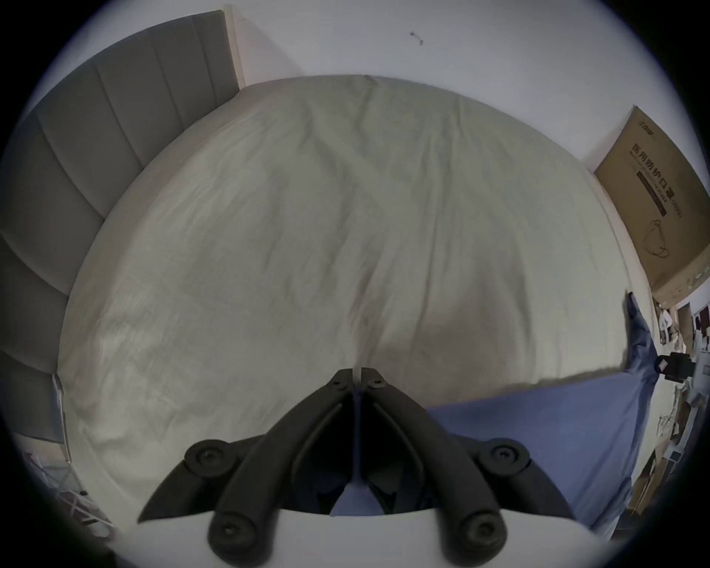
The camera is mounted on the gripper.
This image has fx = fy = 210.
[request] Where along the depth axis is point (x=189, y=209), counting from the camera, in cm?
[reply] 18 centimeters.
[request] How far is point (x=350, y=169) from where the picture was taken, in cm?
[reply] The depth is 20 centimeters.
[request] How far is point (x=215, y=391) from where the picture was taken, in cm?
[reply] Its depth is about 12 centimeters.
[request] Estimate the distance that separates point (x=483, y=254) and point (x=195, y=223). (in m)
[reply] It comes to 0.29 meters.
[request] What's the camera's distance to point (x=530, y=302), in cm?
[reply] Close to 15 centimeters.
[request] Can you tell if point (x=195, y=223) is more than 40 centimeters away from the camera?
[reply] nope
